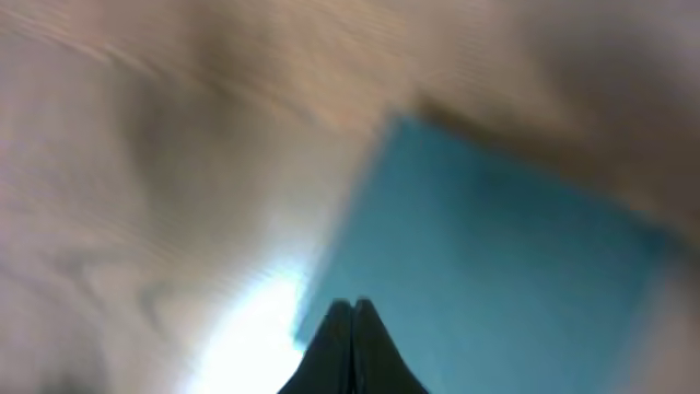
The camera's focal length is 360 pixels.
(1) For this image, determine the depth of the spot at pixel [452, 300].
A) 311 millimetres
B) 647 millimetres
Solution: A
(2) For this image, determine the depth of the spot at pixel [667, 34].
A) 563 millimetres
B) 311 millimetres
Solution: B
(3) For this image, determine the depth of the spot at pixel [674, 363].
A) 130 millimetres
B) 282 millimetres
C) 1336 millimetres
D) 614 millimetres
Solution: B
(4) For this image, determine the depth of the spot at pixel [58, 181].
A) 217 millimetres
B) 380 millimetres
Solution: B
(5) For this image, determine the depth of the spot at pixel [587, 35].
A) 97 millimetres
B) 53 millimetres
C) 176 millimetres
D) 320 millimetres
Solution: D
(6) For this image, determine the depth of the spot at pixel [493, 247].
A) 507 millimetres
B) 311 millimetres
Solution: B
